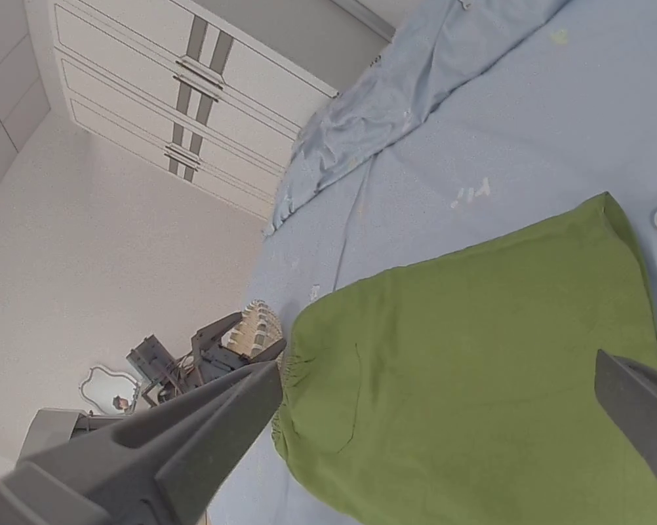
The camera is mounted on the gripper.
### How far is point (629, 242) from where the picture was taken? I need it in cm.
Around 15.3 cm.

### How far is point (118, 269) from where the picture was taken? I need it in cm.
Around 301.0 cm.

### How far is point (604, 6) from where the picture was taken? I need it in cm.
Around 21.6 cm.

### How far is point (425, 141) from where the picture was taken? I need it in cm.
Around 48.8 cm.

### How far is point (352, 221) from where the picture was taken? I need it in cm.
Around 63.4 cm.

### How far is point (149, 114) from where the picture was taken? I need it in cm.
Around 182.4 cm.

